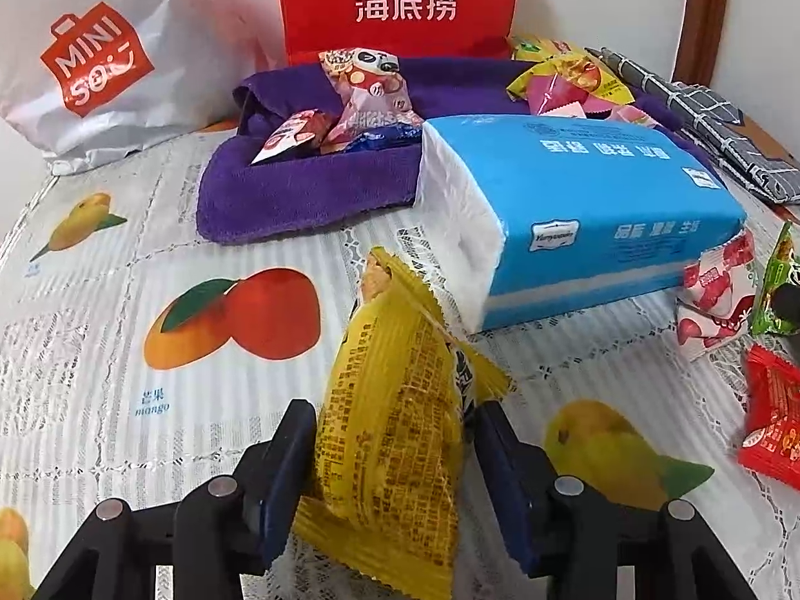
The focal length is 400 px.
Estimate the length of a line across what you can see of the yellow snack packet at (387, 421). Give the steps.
Real span ≈ 3.7 cm
Endpoints: (323, 403), (462, 442)
Span in the image = √((462 - 323)² + (442 - 403)²) = 144 px
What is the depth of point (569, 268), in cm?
13.4
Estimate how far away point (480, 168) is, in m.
0.132
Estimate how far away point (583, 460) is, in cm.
12.0
